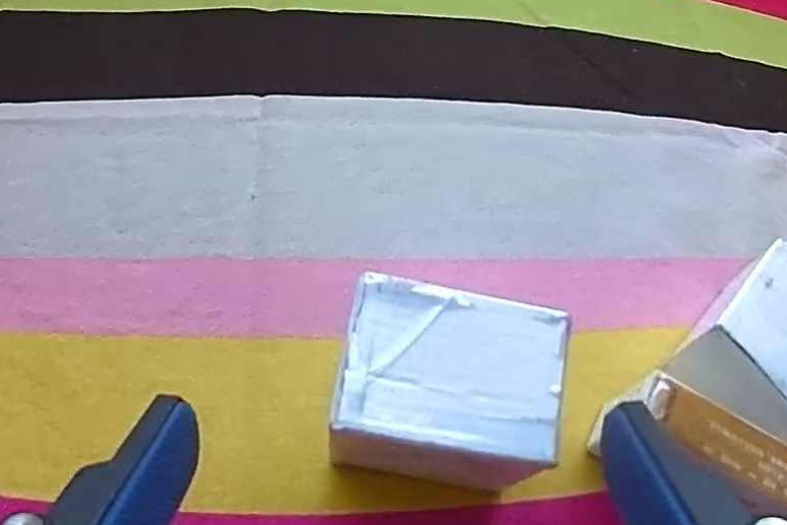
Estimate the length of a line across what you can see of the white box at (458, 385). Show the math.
Actual span ≈ 4.2 cm
Edge pixels: (342, 365), (561, 403)
Span in pixels = √((561 − 342)² + (403 − 365)²) = 222 px
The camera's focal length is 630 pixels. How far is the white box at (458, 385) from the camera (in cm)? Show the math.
Distance from the camera = focal length × actual span / span in pixels = 630 × 4.2 / 222 = 11.9 cm
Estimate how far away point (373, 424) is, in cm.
10.8
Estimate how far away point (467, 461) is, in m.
0.114
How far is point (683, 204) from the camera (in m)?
0.196
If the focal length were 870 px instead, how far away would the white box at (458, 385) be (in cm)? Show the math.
Distance from the camera = focal length × actual span / span in pixels = 870 × 4.2 / 222 = 16.5 cm
